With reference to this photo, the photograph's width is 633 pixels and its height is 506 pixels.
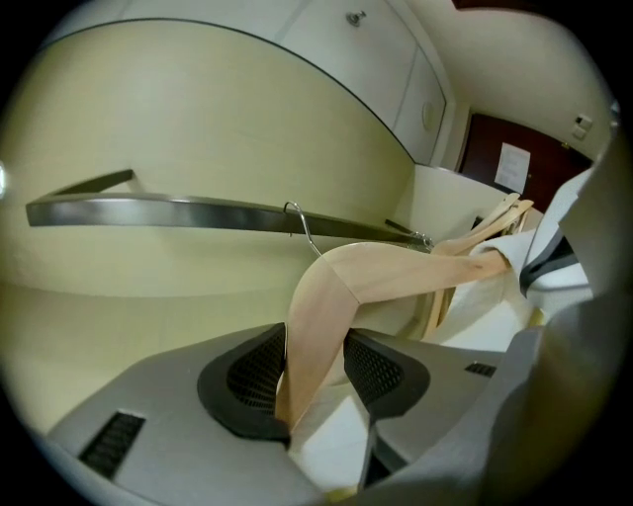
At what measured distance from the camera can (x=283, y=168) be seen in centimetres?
28.5

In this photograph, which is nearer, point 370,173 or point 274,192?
point 274,192

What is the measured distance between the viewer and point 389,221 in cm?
58.9

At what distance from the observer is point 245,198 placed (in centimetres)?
27.5

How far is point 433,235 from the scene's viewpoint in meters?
0.470

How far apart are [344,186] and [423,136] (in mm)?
885

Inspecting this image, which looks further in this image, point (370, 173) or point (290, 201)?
point (370, 173)

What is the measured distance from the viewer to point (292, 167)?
0.293m

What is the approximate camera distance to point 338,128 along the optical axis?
0.967 ft

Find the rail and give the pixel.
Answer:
(178,210)

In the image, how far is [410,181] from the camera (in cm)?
53.1

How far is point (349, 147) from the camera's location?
13.21 inches

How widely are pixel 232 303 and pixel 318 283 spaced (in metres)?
0.377

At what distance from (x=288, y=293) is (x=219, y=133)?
436 millimetres

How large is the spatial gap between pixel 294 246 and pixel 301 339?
33.0 cm

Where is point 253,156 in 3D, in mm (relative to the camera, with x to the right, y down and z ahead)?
(-115, -178, 244)

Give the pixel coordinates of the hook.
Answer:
(298, 210)

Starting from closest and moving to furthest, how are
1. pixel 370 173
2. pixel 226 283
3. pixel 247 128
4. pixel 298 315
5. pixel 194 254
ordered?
pixel 298 315
pixel 247 128
pixel 194 254
pixel 226 283
pixel 370 173

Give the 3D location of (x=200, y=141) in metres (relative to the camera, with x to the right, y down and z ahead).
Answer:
(-0.193, -0.184, 0.181)
